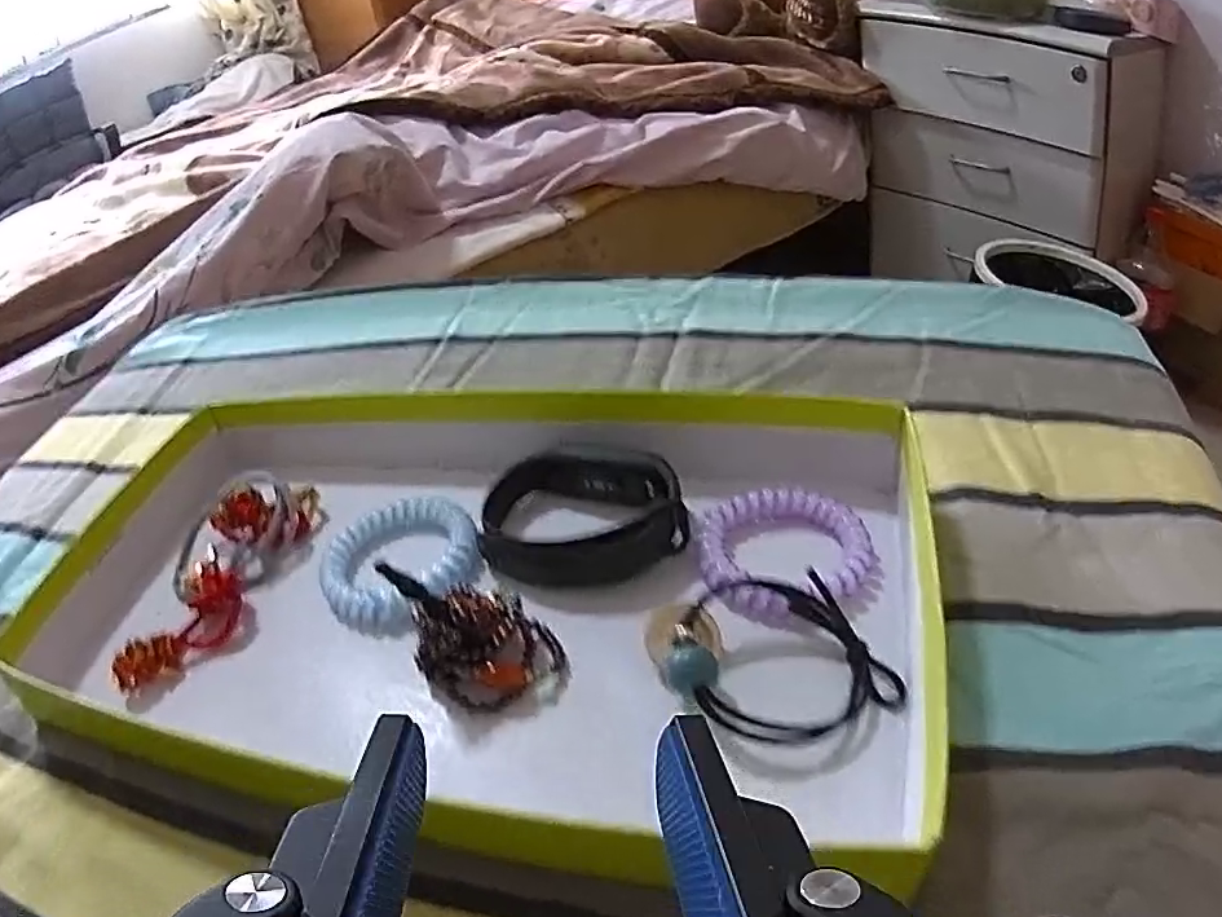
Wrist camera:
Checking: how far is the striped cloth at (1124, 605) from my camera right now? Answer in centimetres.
19.0

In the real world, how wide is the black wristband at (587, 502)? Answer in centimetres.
6.8

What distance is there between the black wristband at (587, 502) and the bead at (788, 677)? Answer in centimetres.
9.7

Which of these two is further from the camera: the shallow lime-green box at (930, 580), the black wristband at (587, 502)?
black wristband

